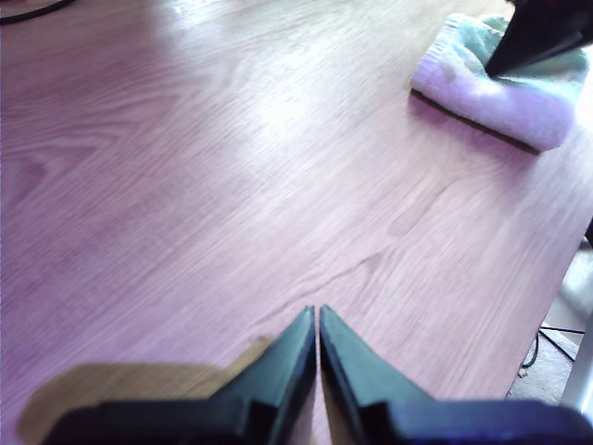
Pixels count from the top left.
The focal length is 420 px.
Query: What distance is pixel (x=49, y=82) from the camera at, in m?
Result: 0.287 meters
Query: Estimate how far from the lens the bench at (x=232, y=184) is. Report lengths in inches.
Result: 10.5 inches
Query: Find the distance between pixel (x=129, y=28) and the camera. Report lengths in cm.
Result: 33.9 centimeters
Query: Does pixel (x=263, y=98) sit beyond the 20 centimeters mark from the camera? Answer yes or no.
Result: yes
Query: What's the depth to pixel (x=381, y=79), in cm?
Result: 36.5 centimeters
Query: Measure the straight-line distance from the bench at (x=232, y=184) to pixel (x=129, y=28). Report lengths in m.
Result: 0.179 meters
